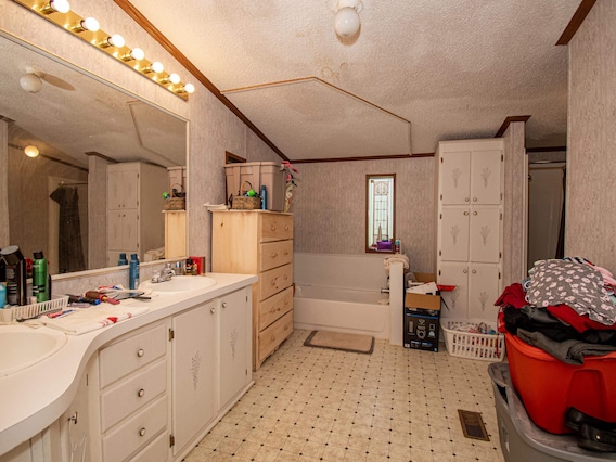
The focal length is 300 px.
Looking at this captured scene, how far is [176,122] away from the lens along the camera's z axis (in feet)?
7.68

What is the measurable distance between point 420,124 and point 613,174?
6.56ft

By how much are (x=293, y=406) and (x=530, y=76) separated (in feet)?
9.76

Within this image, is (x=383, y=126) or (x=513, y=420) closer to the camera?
(x=513, y=420)

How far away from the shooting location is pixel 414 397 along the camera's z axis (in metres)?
2.20

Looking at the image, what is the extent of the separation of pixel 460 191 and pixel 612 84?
188cm

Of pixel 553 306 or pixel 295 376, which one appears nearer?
pixel 553 306

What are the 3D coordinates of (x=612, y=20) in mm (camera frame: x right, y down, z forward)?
(1418, -982, 1331)

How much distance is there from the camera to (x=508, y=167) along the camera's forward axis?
2921 mm

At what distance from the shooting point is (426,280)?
3.61 meters

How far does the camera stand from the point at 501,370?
1512mm

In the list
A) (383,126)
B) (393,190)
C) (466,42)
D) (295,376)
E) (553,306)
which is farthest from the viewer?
(393,190)

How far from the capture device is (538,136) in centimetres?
314

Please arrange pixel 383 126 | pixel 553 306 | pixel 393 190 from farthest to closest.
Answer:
1. pixel 393 190
2. pixel 383 126
3. pixel 553 306

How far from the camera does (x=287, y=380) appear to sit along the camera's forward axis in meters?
2.45

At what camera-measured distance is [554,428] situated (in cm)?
110

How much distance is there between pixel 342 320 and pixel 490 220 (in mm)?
1922

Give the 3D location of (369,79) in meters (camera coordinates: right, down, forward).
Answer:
(0.50, -1.23, 2.41)

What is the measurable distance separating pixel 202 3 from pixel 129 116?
833mm

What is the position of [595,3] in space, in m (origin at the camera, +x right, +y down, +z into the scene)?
(1.47, -1.16, 1.47)

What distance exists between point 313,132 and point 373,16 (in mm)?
1755

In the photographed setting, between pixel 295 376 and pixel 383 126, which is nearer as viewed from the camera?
pixel 295 376

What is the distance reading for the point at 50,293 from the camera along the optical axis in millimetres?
1441
